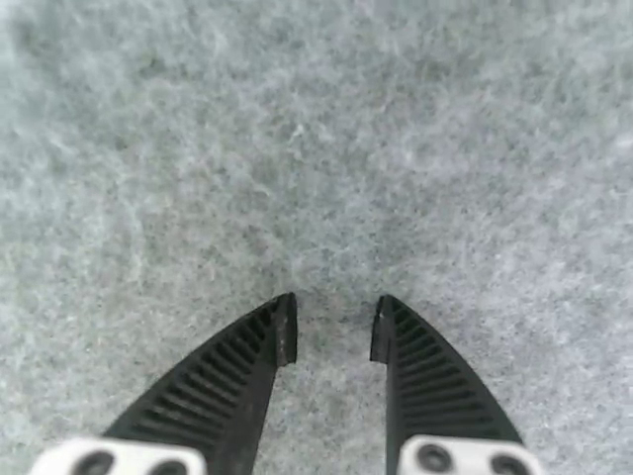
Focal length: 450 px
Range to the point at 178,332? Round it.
approximately 11 cm

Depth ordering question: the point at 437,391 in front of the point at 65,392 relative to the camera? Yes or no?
yes

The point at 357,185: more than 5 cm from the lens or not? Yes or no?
yes

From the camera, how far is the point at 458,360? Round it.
approximately 10 cm

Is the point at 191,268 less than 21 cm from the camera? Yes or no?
yes

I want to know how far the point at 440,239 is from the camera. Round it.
approximately 11 cm

